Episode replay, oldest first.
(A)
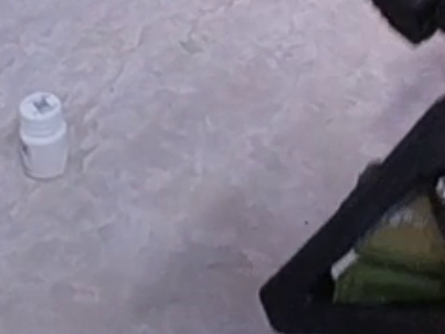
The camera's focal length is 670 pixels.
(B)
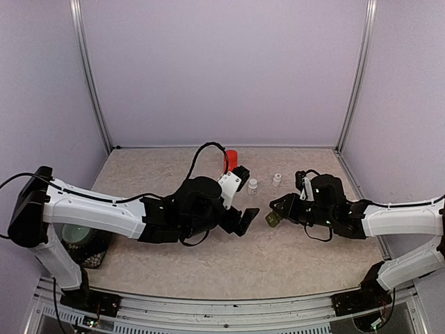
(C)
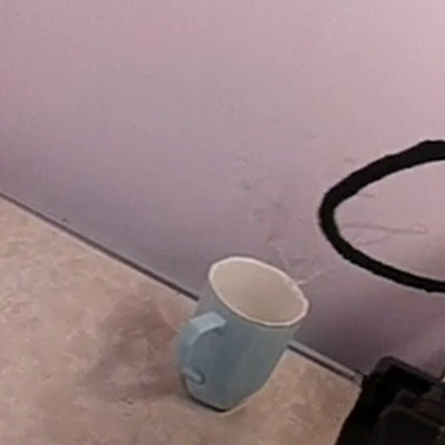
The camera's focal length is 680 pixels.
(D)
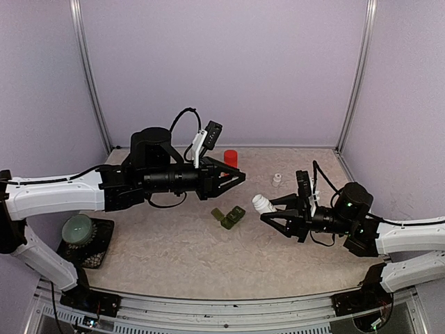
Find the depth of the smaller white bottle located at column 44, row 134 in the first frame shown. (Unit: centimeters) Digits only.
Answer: 39.6
